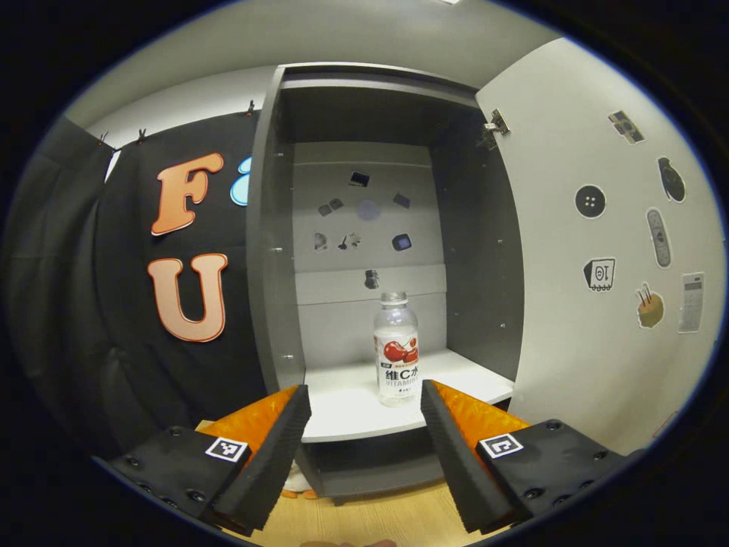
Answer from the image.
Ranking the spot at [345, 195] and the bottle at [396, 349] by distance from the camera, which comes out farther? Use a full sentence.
Of the spot at [345, 195] and the bottle at [396, 349], the one farther from the camera is the spot at [345, 195].
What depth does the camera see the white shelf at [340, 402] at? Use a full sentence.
The white shelf at [340, 402] has a depth from the camera of 34.2 cm.
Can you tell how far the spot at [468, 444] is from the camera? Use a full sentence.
The spot at [468, 444] is at a depth of 6.9 cm.
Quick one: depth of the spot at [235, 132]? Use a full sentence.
Looking through the camera, the spot at [235, 132] is about 66.7 cm away.
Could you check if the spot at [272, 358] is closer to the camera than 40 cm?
Yes
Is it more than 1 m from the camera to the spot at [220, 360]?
No
